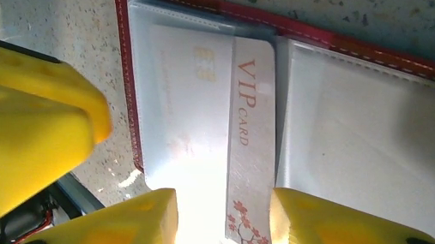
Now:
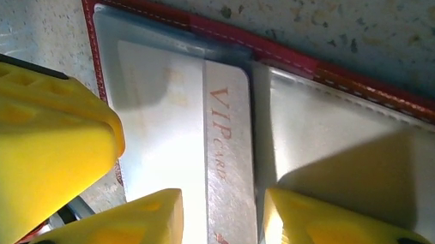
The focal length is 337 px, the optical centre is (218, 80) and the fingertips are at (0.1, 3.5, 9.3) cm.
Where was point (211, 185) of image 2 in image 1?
[233, 153]
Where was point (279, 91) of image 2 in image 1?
[299, 60]
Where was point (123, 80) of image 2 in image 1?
[154, 62]
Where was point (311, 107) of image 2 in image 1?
[328, 73]
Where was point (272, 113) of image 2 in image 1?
[293, 81]
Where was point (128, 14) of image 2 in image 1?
[161, 3]
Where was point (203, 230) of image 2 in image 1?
[223, 200]
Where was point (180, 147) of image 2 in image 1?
[206, 120]
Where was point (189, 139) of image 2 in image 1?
[215, 111]
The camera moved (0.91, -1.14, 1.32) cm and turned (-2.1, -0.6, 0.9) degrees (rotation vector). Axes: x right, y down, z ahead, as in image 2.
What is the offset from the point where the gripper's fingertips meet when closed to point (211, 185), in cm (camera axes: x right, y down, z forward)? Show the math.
In image 1: (233, 153)
Lens distortion: small
With the camera's turn undone = (233, 153) rotated by (2.1, 0.6, -0.9) degrees = (237, 140)
Parallax in y = 140 - 185 = -45 px
Pixels from centre = 140 - 80 = 60 px
Depth = (focal length · move down - pixels from centre · move ahead) / parallax = (337 · (-1.14) - 60 · 1.32) / (-45) = (-384.18 - 79.2) / (-45) = -463.38 / (-45) = 10.3 cm
Right of the camera = (x - centre x) · depth / focal length = (211 - 218) · 10.3 / 337 = -0.2 cm
Down from the camera = (y - centre y) · depth / focal length = (185 - 80) · 10.3 / 337 = 3.2 cm
Offset = (right, down, depth) - fingertips = (-0.2, 3.2, 10.3) - (0.1, 3.5, 9.3) = (-0.3, -0.3, 1.0) cm
Is that point where the fingertips would close? maybe
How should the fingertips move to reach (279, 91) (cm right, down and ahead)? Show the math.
In image 1: (299, 60)
Lens distortion: small
With the camera's turn undone = (299, 60) rotated by (2.1, 0.6, -0.9) degrees = (303, 46)
Parallax in y = 46 - 91 = -45 px
Pixels from centre = 46 - 80 = -34 px
Depth = (focal length · move down - pixels from centre · move ahead) / parallax = (337 · (-1.14) - (-34) · 1.32) / (-45) = (-384.18 - (-44.88)) / (-45) = -339.3 / (-45) = 7.5 cm
Right of the camera = (x - centre x) · depth / focal length = (279 - 218) · 7.5 / 337 = 1.4 cm
Down from the camera = (y - centre y) · depth / focal length = (91 - 80) · 7.5 / 337 = 0.2 cm
Offset = (right, down, depth) - fingertips = (1.4, 0.2, 7.5) - (0.1, 3.5, 9.3) = (1.3, -3.3, -1.8) cm
Is that point where the fingertips would close? no
